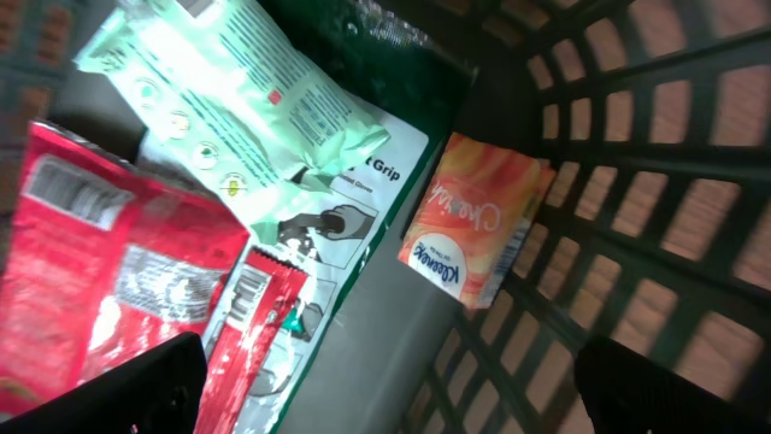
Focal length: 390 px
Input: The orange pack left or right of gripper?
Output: Right.
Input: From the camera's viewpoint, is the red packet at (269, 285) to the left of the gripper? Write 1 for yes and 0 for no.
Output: 1
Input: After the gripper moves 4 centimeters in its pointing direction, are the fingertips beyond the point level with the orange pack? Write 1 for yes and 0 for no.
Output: 0
